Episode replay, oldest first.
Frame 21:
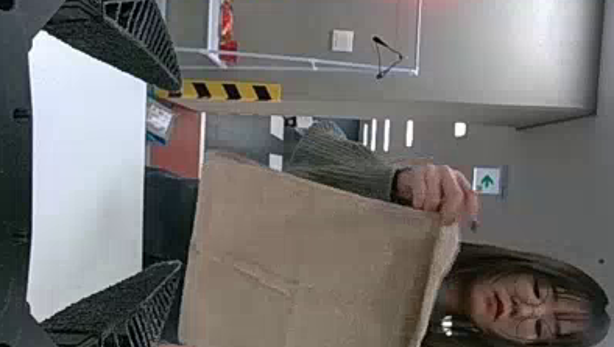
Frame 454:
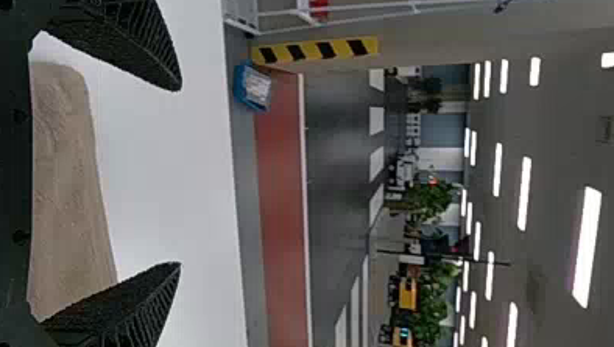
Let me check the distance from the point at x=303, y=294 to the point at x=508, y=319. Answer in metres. ~5.27 m
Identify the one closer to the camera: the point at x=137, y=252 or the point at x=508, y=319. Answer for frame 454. the point at x=137, y=252
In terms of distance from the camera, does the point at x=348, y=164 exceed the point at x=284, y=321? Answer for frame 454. yes
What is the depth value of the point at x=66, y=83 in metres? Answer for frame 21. ~0.38 m
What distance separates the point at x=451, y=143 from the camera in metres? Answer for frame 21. ~4.29 m
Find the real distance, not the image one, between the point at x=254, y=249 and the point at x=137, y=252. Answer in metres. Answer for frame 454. ~2.00 m
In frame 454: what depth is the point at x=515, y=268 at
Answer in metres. ~6.09 m
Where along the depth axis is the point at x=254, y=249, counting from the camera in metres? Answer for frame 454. ~2.31 m
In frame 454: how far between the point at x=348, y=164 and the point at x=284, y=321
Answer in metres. ~2.58 m
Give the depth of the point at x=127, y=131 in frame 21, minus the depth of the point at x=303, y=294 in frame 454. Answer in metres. -2.77 m
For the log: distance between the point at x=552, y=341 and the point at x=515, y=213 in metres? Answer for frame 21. ~2.55 m
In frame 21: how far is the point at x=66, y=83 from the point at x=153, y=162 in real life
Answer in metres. ~1.96 m
